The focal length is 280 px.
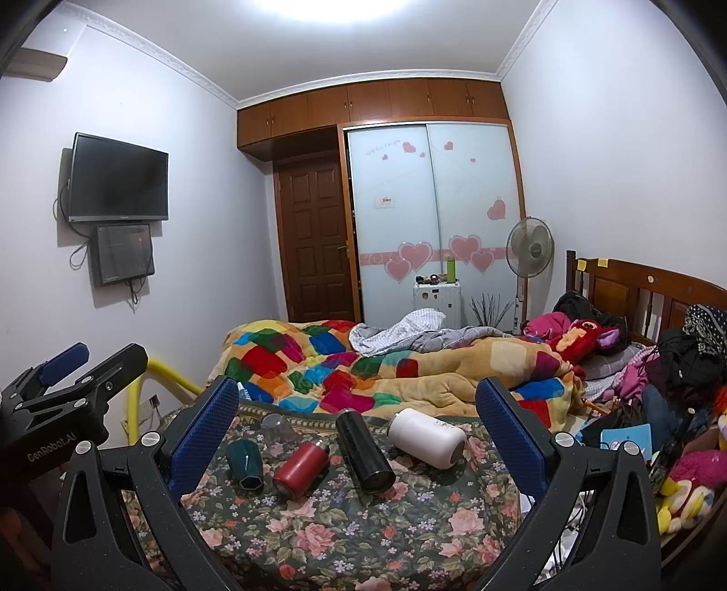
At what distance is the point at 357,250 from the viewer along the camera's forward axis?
2.336 metres

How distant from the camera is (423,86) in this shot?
189.6 centimetres

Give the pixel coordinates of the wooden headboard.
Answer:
(636, 291)

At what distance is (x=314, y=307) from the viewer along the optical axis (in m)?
3.123

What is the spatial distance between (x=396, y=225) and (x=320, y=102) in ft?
4.383

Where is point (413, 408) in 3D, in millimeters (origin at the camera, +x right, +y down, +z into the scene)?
(176, 319, 780)

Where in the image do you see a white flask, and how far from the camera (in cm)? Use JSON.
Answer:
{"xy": [426, 436], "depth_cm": 43.4}

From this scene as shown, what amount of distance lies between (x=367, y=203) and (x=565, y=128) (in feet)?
5.443

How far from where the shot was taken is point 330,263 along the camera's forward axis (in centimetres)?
298.8

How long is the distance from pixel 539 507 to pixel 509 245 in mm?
1921

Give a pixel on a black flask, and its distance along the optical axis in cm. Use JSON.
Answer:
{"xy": [363, 454], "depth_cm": 43.1}

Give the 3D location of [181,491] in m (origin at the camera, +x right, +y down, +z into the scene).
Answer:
(-0.055, 0.061, 0.062)

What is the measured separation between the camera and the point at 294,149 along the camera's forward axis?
256.4 centimetres

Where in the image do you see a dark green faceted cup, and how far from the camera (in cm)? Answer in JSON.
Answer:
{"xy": [245, 463], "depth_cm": 42.2}

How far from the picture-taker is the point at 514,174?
6.457ft

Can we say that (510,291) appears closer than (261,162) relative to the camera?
Yes

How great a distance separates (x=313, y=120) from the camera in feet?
6.896

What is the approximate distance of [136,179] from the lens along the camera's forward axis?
1.067 metres

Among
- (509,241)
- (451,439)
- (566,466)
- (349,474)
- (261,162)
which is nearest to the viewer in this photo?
(566,466)

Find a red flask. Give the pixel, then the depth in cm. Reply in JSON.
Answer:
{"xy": [300, 468], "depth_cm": 41.5}

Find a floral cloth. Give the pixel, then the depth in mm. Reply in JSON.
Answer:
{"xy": [363, 536], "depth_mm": 312}

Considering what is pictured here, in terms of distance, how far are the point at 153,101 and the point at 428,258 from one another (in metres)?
2.390

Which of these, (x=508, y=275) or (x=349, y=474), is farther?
(x=508, y=275)
